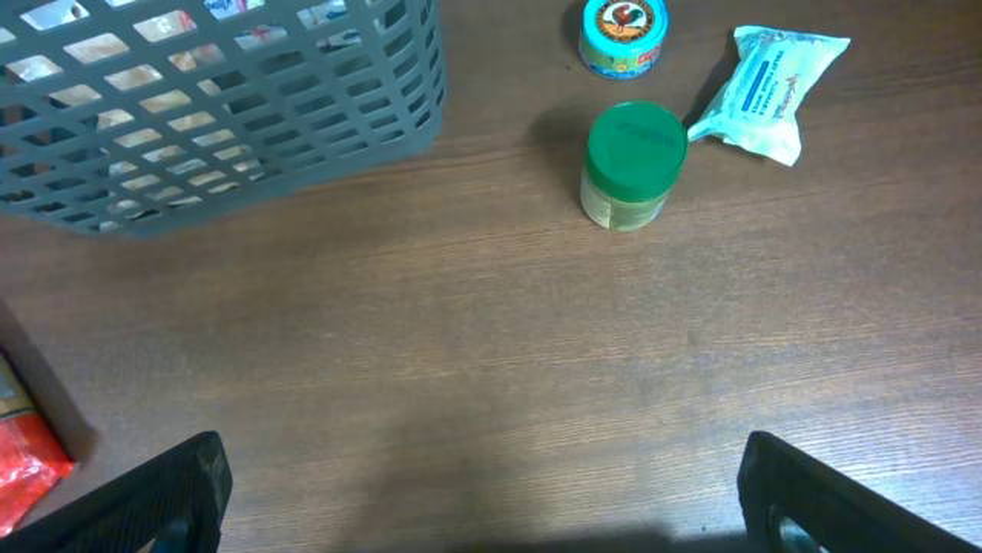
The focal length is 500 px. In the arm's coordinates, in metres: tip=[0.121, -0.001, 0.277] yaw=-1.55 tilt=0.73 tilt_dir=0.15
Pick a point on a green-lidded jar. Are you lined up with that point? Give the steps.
Green-lidded jar: pixel (639, 145)
Where the gripper would land, going straight down: (529, 434)
Error right in the picture ~ 0.079 m
Error up in the picture ~ 0.188 m
Picture right, in the arm's axes = (cos(yaw), sin(yaw)) = (cos(-1.55), sin(-1.55)) = (0.021, -1.000)
Picture up, in the arm's axes = (-sin(yaw), cos(yaw)) = (1.000, 0.021)
Move = error right * picture right + error up * picture up = 0.079 * (0.021, -1.000) + 0.188 * (1.000, 0.021) = (0.190, -0.075) m
Target = tip + move = (0.121, -0.001) + (0.190, -0.075) = (0.311, -0.076) m
Distance to move = sqrt(0.190**2 + (-0.075)**2) = 0.204 m
Lined up (within 0.02 m)? 0.204 >= 0.02, so no
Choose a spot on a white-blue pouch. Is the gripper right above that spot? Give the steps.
White-blue pouch: pixel (786, 56)
Where the gripper would land, going straight down: (529, 434)
Error right in the picture ~ 0.211 m
Error up in the picture ~ 0.292 m
Picture right, in the arm's axes = (cos(yaw), sin(yaw)) = (cos(-1.55), sin(-1.55)) = (0.021, -1.000)
Picture up, in the arm's axes = (-sin(yaw), cos(yaw)) = (1.000, 0.021)
Move = error right * picture right + error up * picture up = 0.211 * (0.021, -1.000) + 0.292 * (1.000, 0.021) = (0.296, -0.205) m
Target = tip + move = (0.121, -0.001) + (0.296, -0.205) = (0.417, -0.206) m
Distance to move = sqrt(0.296**2 + (-0.205)**2) = 0.360 m
Lined up (within 0.02 m)? 0.360 >= 0.02, so no
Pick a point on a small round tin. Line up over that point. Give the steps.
Small round tin: pixel (625, 23)
Where the gripper would land, going straight down: (529, 434)
Error right in the picture ~ 0.088 m
Error up in the picture ~ 0.337 m
Picture right, in the arm's axes = (cos(yaw), sin(yaw)) = (cos(-1.55), sin(-1.55)) = (0.021, -1.000)
Picture up, in the arm's axes = (-sin(yaw), cos(yaw)) = (1.000, 0.021)
Move = error right * picture right + error up * picture up = 0.088 * (0.021, -1.000) + 0.337 * (1.000, 0.021) = (0.339, -0.081) m
Target = tip + move = (0.121, -0.001) + (0.339, -0.081) = (0.460, -0.082) m
Distance to move = sqrt(0.339**2 + (-0.081)**2) = 0.349 m
Already lined up (within 0.02 m)? 0.349 >= 0.02, so no
